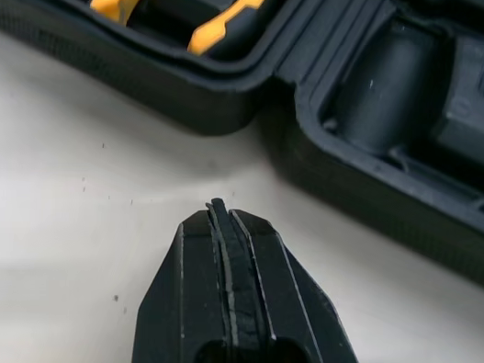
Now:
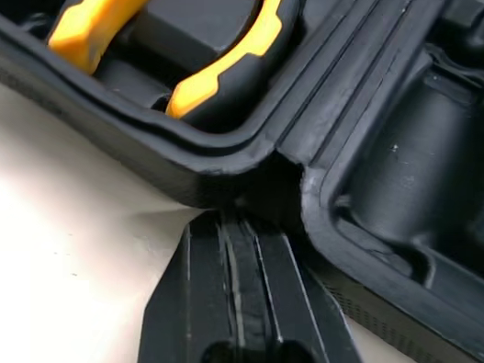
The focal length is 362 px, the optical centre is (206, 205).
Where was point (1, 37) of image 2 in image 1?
moved
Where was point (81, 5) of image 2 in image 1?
out of view
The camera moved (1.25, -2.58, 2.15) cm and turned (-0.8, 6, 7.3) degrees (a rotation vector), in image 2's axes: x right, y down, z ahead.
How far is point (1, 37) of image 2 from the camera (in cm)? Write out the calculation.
In image 1: it moved, so can't triangulate
Depth ≈ 7.8 cm
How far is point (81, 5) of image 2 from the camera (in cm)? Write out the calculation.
In image 1: out of view, so can't triangulate
Depth ≈ 9.2 cm
